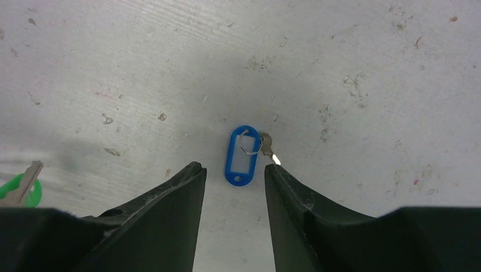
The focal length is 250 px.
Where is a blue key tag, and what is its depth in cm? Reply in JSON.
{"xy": [244, 144], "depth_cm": 18.5}
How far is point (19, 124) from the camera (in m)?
0.164
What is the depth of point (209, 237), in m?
0.209
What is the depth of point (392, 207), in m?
0.220
